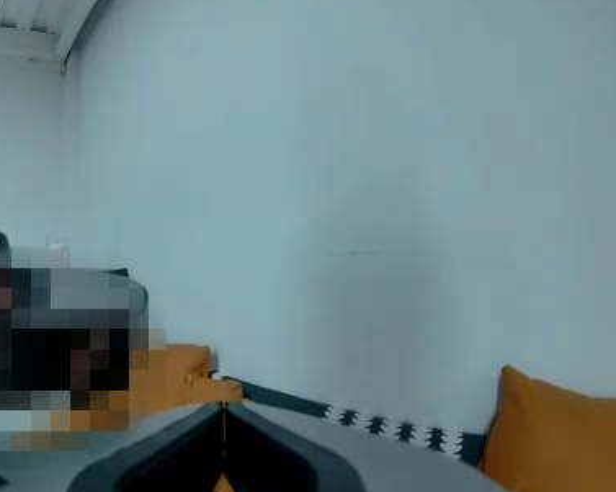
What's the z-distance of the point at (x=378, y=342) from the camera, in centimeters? Roughly 48.5cm from the viewpoint.
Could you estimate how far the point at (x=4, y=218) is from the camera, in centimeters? I'd say 68.2cm.
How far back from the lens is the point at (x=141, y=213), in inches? Maybe 29.8in.
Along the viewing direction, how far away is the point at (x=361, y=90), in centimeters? Estimated at 46.0cm.
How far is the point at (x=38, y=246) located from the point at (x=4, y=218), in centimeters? My estimate is 26.1cm.
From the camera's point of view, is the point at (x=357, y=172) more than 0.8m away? Nope
